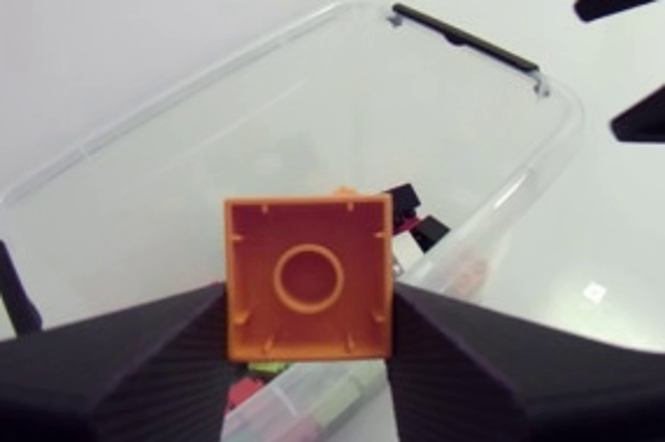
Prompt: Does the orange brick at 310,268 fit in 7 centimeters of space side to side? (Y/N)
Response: Y

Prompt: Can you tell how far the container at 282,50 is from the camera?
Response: 33.2 centimeters

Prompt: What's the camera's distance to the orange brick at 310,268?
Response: 10.2 centimeters

